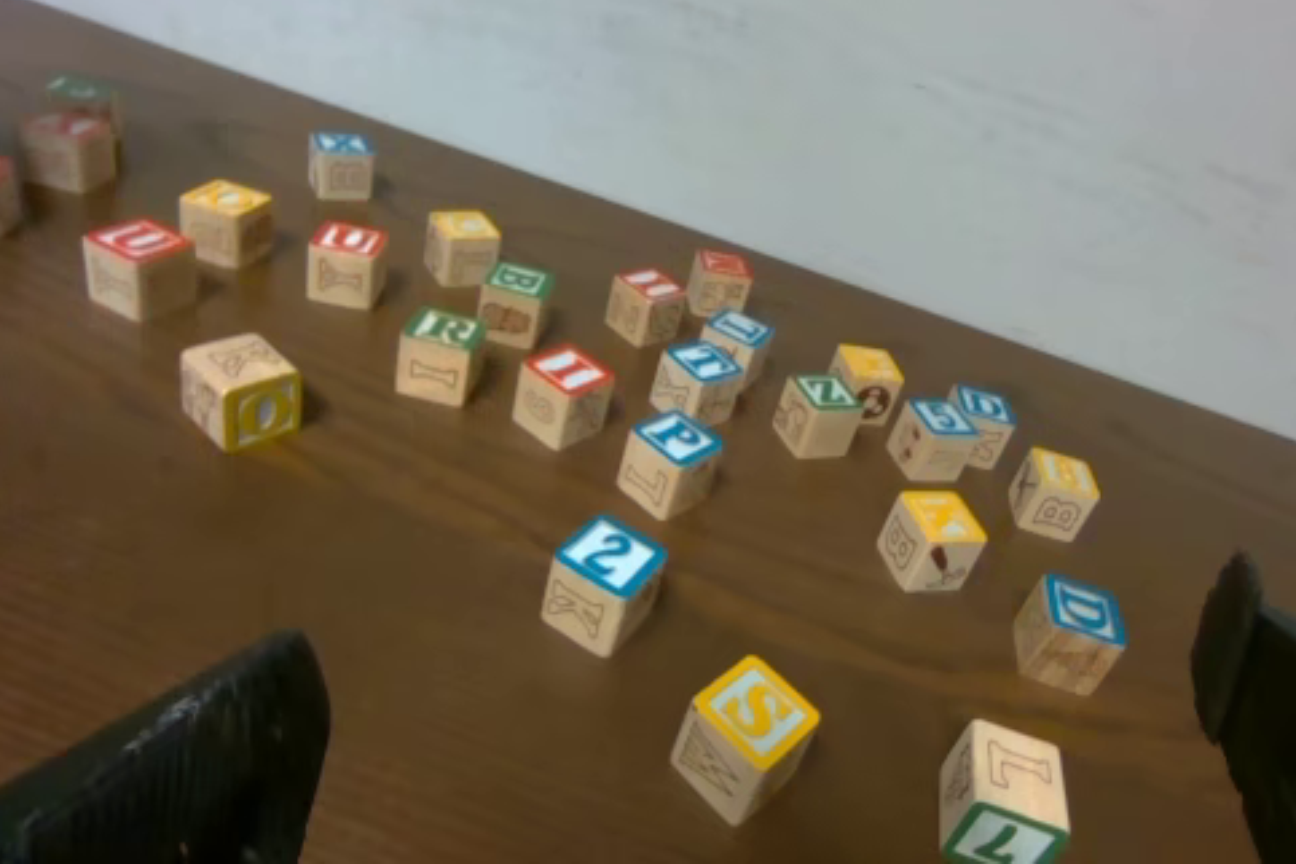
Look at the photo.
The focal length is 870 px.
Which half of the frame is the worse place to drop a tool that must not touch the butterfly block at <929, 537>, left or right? right
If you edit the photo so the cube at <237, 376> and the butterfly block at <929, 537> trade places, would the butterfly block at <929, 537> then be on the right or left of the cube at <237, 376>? left
